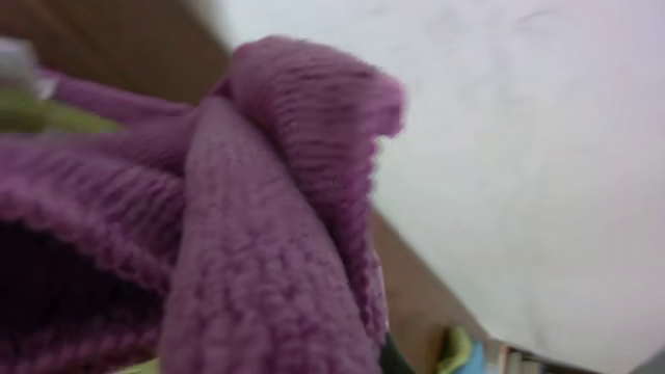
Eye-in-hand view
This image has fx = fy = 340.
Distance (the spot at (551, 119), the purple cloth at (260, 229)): 263mm
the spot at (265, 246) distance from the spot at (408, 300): 448mm
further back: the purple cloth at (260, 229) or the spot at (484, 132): the spot at (484, 132)
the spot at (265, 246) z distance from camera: 64mm
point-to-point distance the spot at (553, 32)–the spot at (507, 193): 192mm
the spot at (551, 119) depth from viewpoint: 252mm
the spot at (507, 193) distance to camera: 352mm
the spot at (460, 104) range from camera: 260mm
